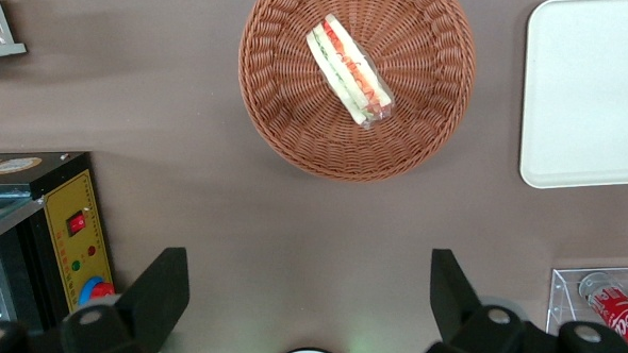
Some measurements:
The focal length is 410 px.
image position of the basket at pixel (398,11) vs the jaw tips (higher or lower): Higher
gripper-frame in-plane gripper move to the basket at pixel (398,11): Right by 0.085 m / up by 0.132 m
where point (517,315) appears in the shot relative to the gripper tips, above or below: Below
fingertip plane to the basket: 0.393 m
